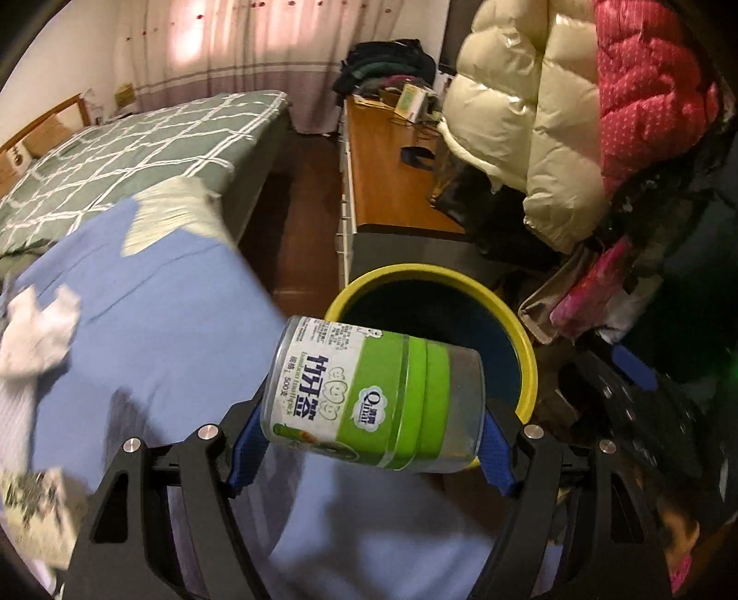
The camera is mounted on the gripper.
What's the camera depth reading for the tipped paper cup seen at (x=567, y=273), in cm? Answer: This image doesn't seem to have a tipped paper cup in it.
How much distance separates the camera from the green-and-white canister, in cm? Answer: 8.2 cm
